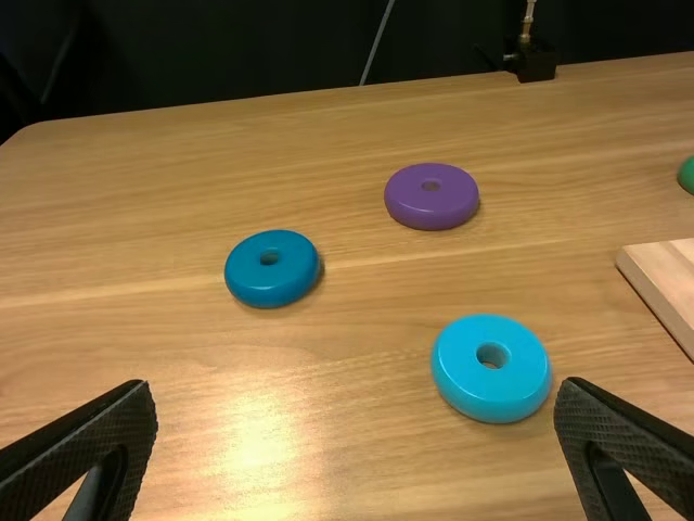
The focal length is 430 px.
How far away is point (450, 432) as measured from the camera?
0.701 ft

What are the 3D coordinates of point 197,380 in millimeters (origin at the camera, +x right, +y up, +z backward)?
(-90, -72, -249)

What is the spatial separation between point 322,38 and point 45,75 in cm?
39.2

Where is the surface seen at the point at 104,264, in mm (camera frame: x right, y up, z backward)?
(-196, -5, -336)

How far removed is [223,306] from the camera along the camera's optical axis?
0.955 feet

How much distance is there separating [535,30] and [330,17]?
0.917 feet

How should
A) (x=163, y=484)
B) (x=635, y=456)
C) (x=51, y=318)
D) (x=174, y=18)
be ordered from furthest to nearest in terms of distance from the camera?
(x=174, y=18)
(x=51, y=318)
(x=163, y=484)
(x=635, y=456)

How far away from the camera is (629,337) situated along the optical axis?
0.812 ft

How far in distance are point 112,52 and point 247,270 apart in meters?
0.479

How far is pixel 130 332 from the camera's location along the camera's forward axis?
0.918 feet

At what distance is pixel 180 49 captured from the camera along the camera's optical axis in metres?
0.573

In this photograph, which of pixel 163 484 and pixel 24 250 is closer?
pixel 163 484

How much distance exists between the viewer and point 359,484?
19.9 cm

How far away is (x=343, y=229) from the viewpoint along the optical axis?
344 mm

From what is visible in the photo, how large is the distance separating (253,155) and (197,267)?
0.173 metres

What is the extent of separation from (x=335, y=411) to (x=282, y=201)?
212 mm

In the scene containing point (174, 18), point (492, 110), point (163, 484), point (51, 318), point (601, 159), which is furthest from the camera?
point (174, 18)

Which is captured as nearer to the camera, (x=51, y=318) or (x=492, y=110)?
(x=51, y=318)

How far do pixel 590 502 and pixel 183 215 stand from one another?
37.0 cm

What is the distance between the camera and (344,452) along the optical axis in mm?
211

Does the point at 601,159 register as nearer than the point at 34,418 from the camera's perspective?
No

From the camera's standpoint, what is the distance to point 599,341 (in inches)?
9.70

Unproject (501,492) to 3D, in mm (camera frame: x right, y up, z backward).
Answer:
(69, -106, -191)
